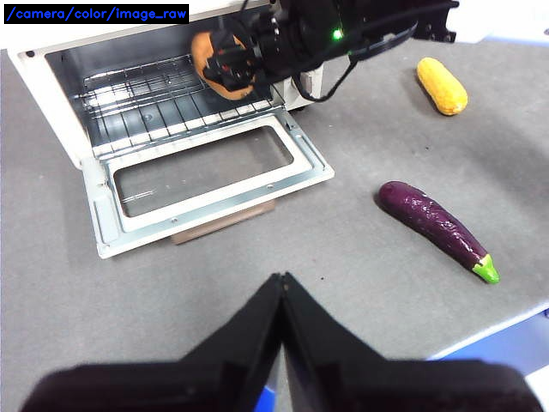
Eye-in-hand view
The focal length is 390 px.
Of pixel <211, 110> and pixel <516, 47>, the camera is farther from pixel <516, 47>.
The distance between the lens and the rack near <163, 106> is 22.7 inches.
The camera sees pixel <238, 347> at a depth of 3.3 inches.
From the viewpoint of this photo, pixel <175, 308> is 17.1 inches away.
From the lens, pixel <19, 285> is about 17.7 inches away.
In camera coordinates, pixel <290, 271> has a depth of 18.2 inches.
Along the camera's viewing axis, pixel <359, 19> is 13.2 inches out.
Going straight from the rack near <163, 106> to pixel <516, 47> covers 26.2 inches.
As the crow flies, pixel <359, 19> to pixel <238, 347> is 12.8 inches.
